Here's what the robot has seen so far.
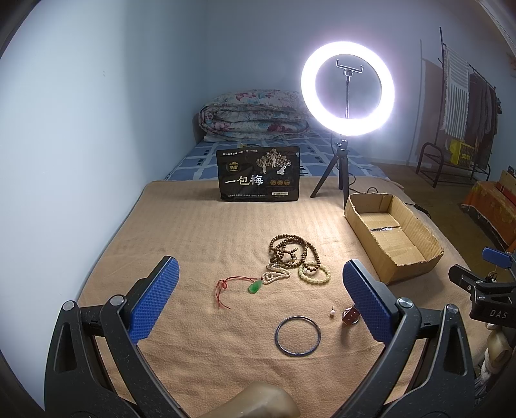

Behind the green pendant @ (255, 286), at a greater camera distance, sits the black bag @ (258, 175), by twenty-three centimetres.
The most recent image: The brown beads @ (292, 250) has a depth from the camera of forty centimetres.
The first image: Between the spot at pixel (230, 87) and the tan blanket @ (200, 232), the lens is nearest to the tan blanket @ (200, 232).
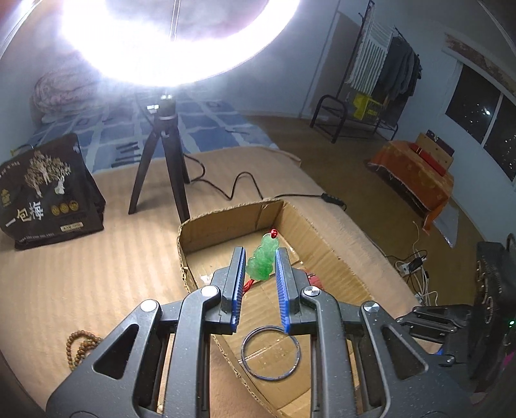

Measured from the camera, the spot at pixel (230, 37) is sixteen centimetres away.
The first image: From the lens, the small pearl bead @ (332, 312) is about twenty-eight centimetres away.
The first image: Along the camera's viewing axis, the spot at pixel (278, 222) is fifty centimetres out.
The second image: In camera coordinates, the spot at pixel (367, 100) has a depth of one hundred sixty centimetres.
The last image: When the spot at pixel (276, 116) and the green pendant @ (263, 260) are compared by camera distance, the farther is the spot at pixel (276, 116).
